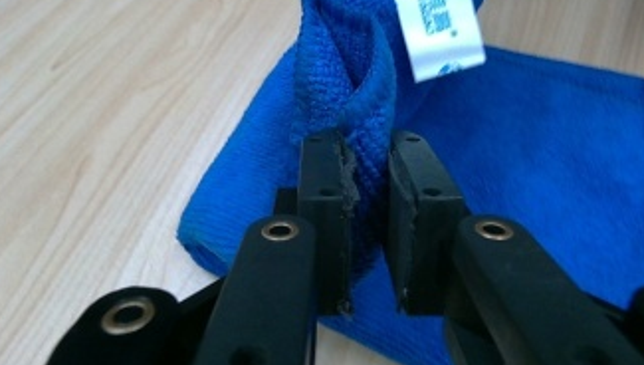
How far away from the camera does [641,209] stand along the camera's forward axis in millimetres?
156

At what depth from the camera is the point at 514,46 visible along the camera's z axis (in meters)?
0.21

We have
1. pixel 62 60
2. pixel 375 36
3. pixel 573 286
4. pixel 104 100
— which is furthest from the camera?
pixel 62 60

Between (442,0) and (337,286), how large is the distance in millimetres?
87

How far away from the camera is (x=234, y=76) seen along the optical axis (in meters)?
0.22

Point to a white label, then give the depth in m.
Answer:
(432, 8), 0.122 m

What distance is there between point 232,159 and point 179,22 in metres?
0.12

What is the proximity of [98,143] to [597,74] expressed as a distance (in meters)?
0.23

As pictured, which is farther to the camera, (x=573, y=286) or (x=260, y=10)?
(x=260, y=10)

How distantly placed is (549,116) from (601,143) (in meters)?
0.02

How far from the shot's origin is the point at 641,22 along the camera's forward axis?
0.20 metres

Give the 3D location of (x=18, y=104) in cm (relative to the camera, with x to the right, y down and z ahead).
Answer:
(-16.2, -4.2, 23.2)

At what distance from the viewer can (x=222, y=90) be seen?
21.8 cm

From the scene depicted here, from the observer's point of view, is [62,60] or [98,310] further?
[62,60]

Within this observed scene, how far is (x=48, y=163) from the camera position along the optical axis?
0.21 meters

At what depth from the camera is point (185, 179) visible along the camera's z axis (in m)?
0.19

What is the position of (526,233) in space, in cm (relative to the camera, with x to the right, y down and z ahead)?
(3.4, 0.8, 7.1)

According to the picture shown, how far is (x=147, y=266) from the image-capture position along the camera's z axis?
174mm
